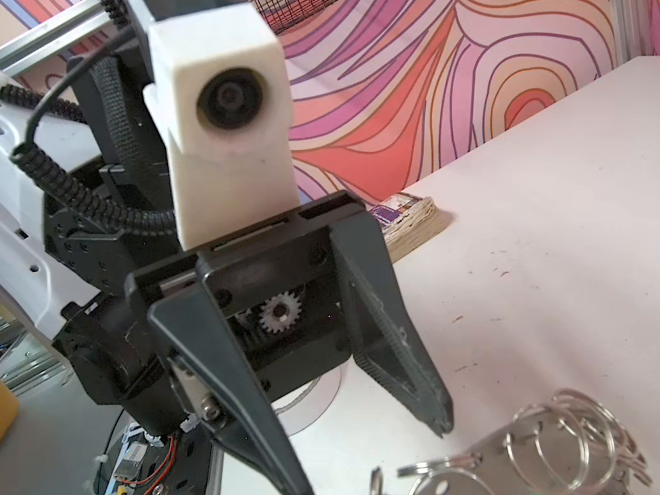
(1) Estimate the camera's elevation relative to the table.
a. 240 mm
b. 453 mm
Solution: a. 240 mm
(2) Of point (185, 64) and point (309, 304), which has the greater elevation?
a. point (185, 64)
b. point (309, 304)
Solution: a. point (185, 64)
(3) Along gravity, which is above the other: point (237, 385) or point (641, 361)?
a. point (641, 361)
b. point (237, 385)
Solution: b. point (237, 385)
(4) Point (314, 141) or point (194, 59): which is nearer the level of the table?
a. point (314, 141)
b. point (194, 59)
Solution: a. point (314, 141)
